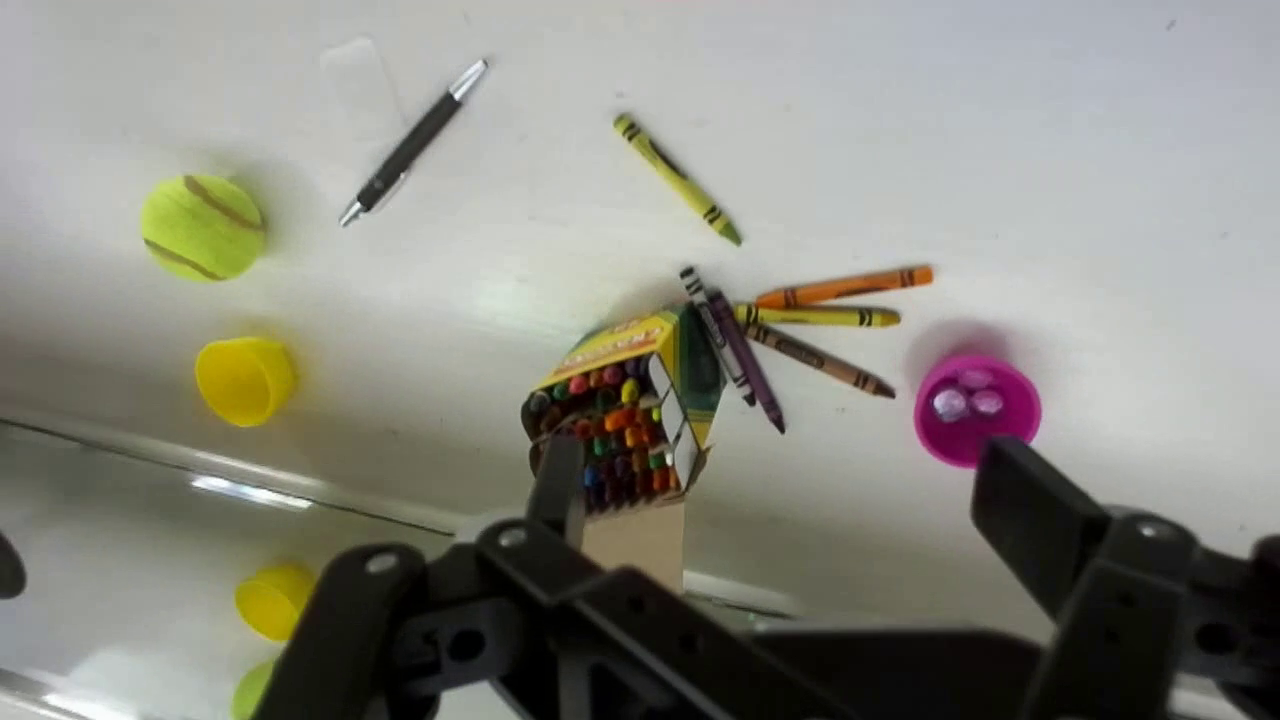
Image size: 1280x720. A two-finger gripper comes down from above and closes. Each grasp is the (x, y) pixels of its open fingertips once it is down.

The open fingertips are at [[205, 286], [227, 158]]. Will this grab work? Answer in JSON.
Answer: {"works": true}

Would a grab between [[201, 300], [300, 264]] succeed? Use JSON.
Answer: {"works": false, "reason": "slips"}

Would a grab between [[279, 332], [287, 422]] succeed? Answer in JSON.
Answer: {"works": true}

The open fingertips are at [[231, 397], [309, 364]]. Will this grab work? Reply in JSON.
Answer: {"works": true}

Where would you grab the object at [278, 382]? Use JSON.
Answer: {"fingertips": [[224, 319], [296, 417]]}

